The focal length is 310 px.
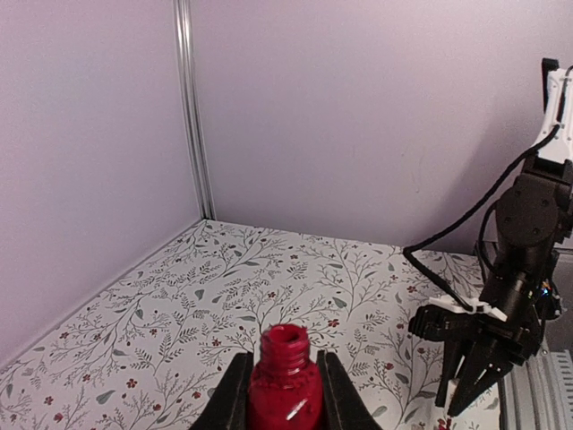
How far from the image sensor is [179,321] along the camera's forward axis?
1.533ft

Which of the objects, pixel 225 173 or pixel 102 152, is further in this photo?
pixel 225 173

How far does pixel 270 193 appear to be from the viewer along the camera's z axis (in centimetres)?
79.1

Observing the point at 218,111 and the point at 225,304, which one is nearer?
the point at 225,304

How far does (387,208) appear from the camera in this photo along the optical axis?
680 mm

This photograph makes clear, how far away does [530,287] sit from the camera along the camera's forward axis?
223 mm

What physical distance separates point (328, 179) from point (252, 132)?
220 mm

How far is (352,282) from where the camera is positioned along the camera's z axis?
1.758 ft

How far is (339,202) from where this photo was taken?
72.4 cm

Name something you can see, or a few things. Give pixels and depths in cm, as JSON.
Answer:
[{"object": "small open bottle", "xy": [285, 399], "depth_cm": 6.3}]

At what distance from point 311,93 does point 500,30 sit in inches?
17.26

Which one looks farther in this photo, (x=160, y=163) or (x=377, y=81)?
(x=160, y=163)

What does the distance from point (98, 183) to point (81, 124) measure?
0.128m

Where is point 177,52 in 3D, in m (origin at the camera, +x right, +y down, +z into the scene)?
(-0.279, -0.418, 0.699)

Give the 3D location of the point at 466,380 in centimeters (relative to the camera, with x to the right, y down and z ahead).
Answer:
(17.0, 15.7, 21.8)

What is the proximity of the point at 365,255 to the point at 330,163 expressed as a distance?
22.6 centimetres

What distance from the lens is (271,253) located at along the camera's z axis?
64.9 cm

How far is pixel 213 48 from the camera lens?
68.8 cm
